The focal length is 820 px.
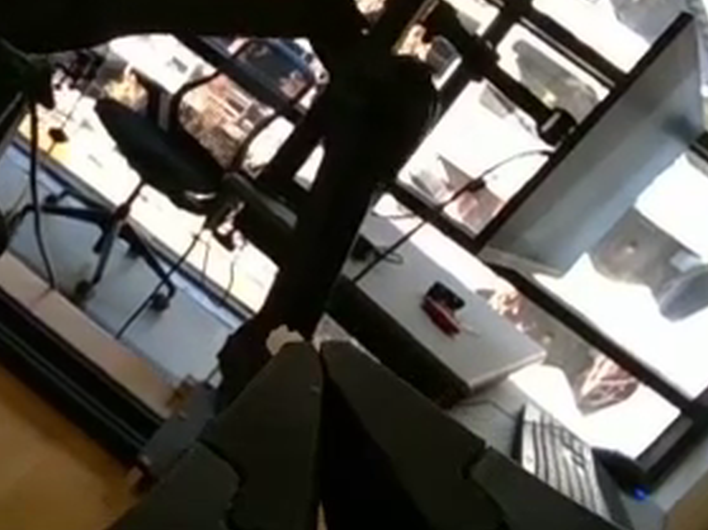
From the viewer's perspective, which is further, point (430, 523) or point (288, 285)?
point (288, 285)

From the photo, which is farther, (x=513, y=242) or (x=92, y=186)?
(x=92, y=186)

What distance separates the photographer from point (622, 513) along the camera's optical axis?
127.0 cm

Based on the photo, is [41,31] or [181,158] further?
[181,158]

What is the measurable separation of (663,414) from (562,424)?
2195mm

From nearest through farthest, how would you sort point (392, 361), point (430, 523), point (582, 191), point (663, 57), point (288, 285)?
1. point (430, 523)
2. point (288, 285)
3. point (663, 57)
4. point (392, 361)
5. point (582, 191)

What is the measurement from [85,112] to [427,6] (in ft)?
7.604

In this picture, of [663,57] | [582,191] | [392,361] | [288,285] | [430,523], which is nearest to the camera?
[430,523]

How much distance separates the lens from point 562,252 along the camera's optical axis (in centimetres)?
143.8

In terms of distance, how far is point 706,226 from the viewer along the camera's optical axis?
10.929ft

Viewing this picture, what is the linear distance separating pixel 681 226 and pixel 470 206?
0.789 m

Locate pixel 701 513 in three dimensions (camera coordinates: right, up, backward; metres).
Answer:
(1.257, -0.911, -3.252)

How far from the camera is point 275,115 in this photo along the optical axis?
3356mm

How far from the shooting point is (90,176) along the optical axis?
3224 millimetres

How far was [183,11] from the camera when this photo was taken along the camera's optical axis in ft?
1.632

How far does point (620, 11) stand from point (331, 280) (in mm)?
2817

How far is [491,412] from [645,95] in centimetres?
53.6

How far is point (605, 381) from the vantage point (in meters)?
3.512

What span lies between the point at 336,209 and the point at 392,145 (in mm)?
65

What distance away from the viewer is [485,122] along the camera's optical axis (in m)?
3.337

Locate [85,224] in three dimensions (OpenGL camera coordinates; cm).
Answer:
(-106.5, 15.9, -313.3)

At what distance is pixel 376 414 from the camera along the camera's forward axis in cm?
8.3

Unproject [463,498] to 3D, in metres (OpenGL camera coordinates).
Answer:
(0.008, -0.018, -0.067)
